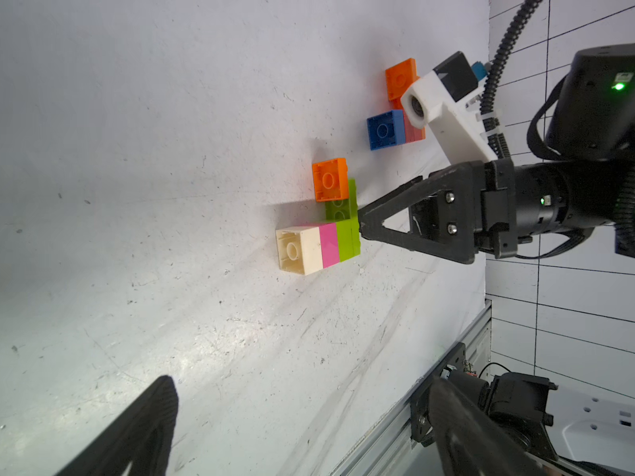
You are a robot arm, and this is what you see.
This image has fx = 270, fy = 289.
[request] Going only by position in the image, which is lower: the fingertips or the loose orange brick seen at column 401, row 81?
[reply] The fingertips are lower in the image.
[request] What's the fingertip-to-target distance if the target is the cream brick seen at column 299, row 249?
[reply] Close to 10.9 centimeters.
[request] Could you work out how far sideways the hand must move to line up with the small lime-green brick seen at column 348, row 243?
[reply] 3.6 centimeters right, more or less.
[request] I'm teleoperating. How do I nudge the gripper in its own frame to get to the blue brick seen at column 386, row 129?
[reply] Shift 8.7 centimeters right, 5.7 centimeters up and 24.4 centimeters forward.
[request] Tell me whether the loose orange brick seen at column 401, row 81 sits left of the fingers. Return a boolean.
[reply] false
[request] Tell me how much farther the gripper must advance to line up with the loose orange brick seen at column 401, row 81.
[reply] Roughly 28.0 centimeters ahead of the tips.
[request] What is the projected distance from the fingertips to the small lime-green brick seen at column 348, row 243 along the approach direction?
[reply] 13.6 centimeters or so.
